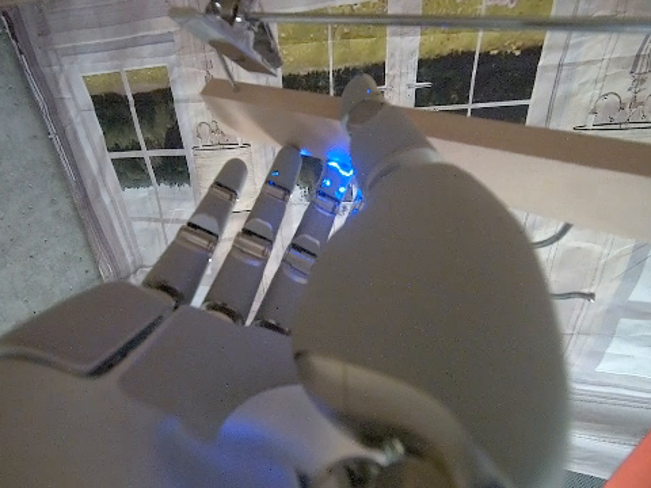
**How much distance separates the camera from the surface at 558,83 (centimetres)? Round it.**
approx. 42cm

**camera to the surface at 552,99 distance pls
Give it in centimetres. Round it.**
approx. 43cm

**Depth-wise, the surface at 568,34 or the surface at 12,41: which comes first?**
the surface at 568,34

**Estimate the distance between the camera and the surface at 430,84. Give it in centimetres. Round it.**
approx. 44cm

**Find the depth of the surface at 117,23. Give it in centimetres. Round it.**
approx. 46cm

